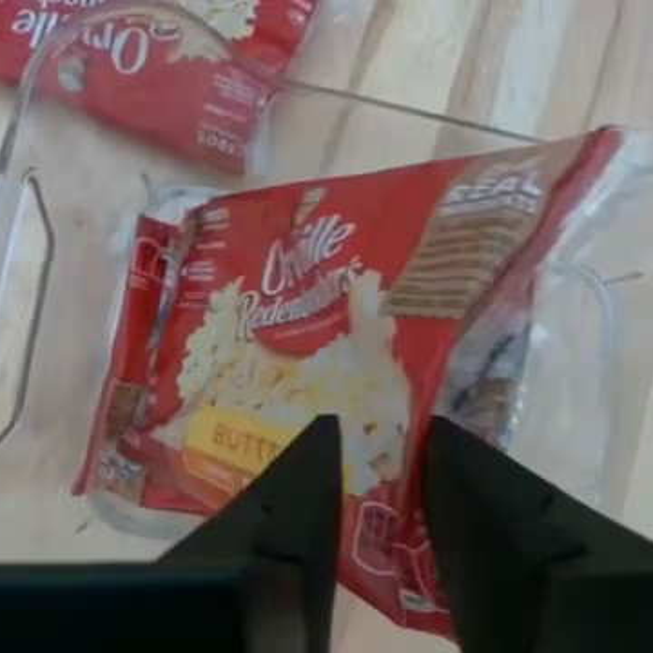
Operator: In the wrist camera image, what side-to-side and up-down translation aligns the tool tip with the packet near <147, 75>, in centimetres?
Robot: 7.9 to the left / 7.2 up
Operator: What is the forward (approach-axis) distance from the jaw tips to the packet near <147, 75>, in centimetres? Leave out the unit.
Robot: 15.0
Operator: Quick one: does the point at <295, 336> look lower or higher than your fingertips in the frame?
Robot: higher
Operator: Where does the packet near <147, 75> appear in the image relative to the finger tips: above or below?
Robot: above
